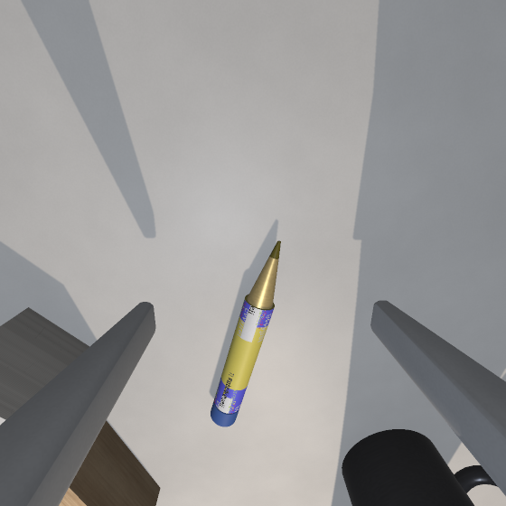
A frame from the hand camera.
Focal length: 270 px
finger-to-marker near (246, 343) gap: 3.4 centimetres
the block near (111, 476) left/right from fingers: Left 9.7 centimetres
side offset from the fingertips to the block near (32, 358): Left 12.0 centimetres
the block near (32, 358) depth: 14.1 centimetres
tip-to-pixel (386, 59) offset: Right 5.7 centimetres, up 11.4 centimetres, forward 3.2 centimetres
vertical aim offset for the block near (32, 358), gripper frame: Down 2.9 centimetres
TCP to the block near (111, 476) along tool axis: 1.6 centimetres
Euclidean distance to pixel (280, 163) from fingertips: 7.6 centimetres
